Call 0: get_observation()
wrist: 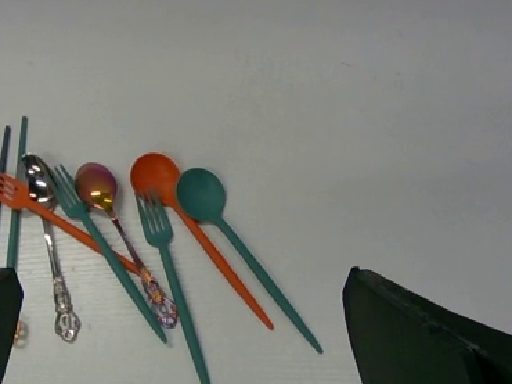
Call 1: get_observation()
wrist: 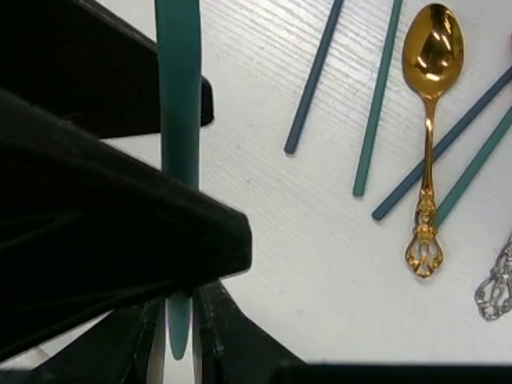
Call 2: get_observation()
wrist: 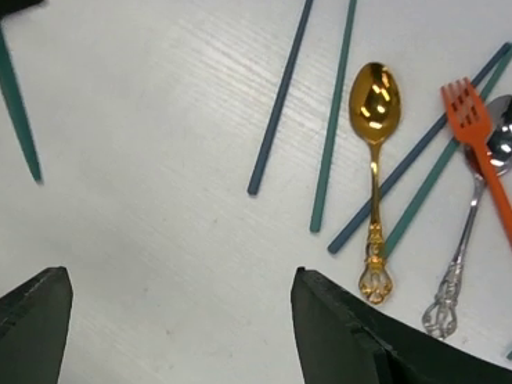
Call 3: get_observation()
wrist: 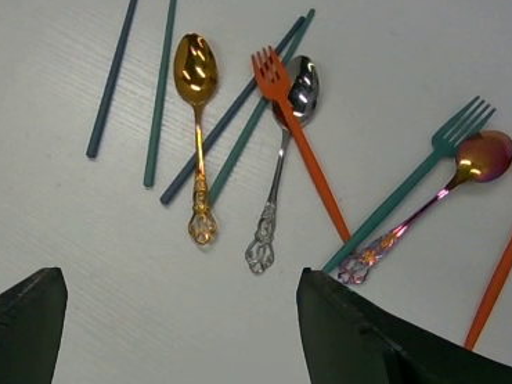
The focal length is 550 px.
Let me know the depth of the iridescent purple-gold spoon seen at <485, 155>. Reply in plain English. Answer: The camera is 406 mm from the iridescent purple-gold spoon seen at <485, 155>.
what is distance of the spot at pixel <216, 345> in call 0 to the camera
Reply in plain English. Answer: 410 mm or so.
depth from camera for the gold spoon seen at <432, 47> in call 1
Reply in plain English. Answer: The depth is 343 mm.
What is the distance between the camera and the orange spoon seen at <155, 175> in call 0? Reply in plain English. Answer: 452 mm, roughly.
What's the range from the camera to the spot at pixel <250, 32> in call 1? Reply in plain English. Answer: About 384 mm from the camera.
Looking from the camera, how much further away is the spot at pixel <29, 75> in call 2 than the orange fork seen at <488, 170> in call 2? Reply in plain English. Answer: My estimate is 72 mm.
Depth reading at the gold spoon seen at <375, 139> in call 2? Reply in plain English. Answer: Around 391 mm.
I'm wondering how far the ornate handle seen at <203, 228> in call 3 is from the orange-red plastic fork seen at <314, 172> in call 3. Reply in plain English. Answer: Approximately 91 mm.
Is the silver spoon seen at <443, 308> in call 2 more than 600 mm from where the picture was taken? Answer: no
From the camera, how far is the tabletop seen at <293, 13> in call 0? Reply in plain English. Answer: Around 530 mm.
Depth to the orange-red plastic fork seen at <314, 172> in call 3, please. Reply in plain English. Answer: The depth is 409 mm.
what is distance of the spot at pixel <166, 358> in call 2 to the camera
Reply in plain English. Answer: 387 mm from the camera.
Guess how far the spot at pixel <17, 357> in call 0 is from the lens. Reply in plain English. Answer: It's roughly 403 mm from the lens.
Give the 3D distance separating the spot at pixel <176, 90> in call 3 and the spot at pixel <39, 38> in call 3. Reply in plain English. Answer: Around 129 mm, point to point.
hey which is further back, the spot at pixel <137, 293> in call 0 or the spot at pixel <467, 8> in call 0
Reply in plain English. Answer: The spot at pixel <467, 8> in call 0 lies farther out.
